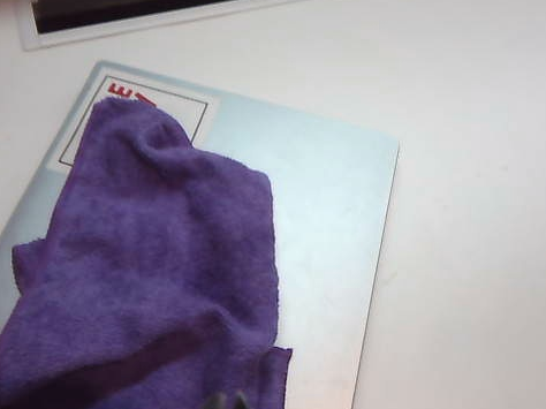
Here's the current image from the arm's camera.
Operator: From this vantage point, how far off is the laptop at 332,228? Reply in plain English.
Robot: The laptop at 332,228 lies at roughly 13.4 in from the camera.
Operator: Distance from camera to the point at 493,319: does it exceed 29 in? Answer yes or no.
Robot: No.
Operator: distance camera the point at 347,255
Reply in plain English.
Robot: Seen from the camera, the point at 347,255 lies at a depth of 13.1 in.
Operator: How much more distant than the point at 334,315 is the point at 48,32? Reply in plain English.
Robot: From the viewpoint, the point at 48,32 is farther than the point at 334,315 by approximately 4.4 in.
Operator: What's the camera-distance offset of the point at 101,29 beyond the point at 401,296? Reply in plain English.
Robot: The extra depth of the point at 101,29 over the point at 401,296 is 3.4 in.
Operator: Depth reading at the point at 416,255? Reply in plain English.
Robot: The distance from the camera to the point at 416,255 is 14.3 in.
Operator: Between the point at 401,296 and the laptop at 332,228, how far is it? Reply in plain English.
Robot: As the crow flies, the laptop at 332,228 to the point at 401,296 is 2.6 in.
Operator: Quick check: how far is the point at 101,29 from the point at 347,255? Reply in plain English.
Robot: The Euclidean distance from the point at 101,29 to the point at 347,255 measures 10.9 in.
